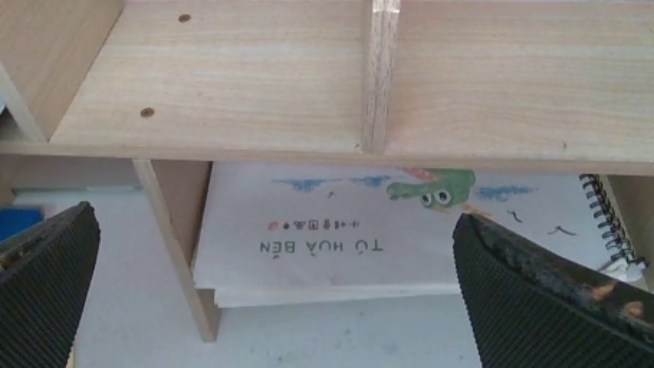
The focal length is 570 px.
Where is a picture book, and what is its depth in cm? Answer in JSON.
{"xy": [398, 220], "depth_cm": 40.0}
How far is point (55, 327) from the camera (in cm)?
12.2
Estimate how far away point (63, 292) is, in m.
0.127
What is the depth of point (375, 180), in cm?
42.6
